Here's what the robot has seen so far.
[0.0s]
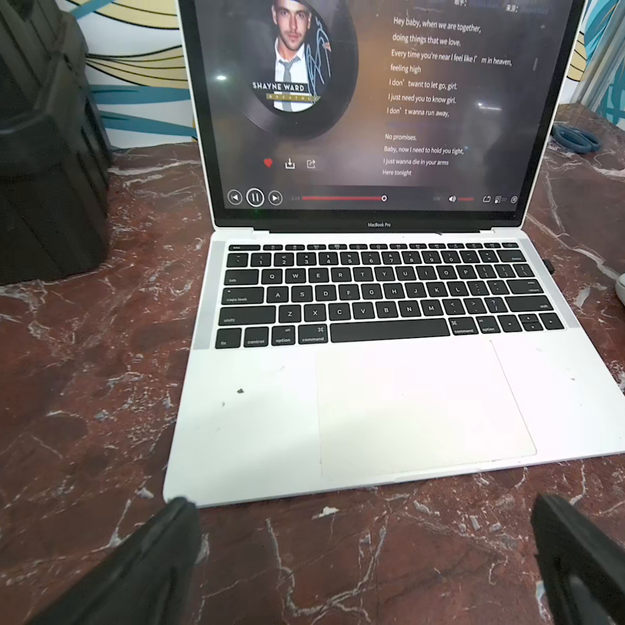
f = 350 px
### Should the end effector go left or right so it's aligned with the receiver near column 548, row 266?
Looks like right.

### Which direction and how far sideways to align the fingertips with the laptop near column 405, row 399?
Roughly 1.1 inches to the right for the laptop near column 405, row 399.

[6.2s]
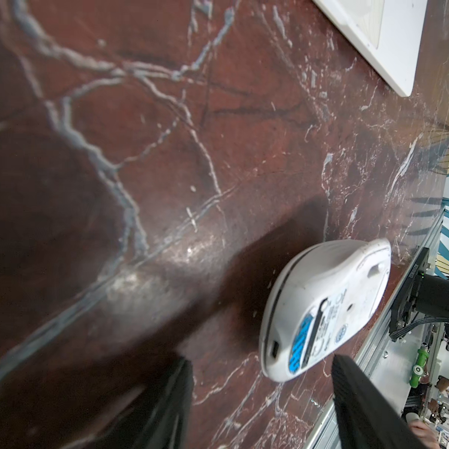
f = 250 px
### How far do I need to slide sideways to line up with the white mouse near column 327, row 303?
1.2 inches to the right, approximately.

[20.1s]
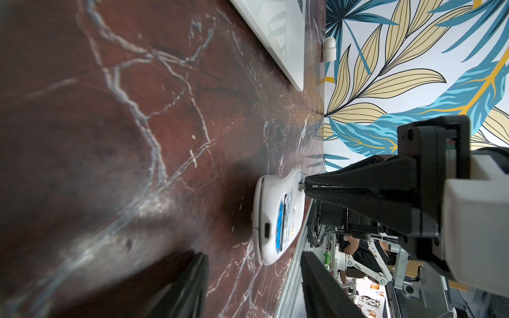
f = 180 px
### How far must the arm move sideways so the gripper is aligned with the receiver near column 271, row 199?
Roughly 0.4 inches to the right for the receiver near column 271, row 199.

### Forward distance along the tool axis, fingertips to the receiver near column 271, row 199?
Around 1.1 inches forward.

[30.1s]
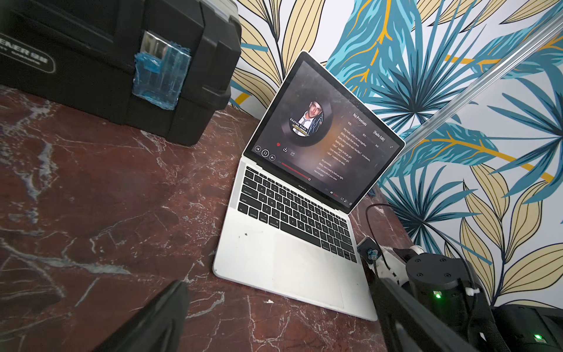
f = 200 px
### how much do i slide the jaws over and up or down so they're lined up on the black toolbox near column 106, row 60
7.3 inches to the left and 3.7 inches up, then it's aligned.

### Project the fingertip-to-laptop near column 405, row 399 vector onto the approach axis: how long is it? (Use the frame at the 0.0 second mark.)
I'd say 4.9 inches.

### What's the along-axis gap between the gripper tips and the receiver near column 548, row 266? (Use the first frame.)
I'd say 10.3 inches.

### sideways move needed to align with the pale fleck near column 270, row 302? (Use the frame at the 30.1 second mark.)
Roughly 0.6 inches to the left.

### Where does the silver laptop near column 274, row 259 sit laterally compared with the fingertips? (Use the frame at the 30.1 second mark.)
0.4 inches to the left, approximately.

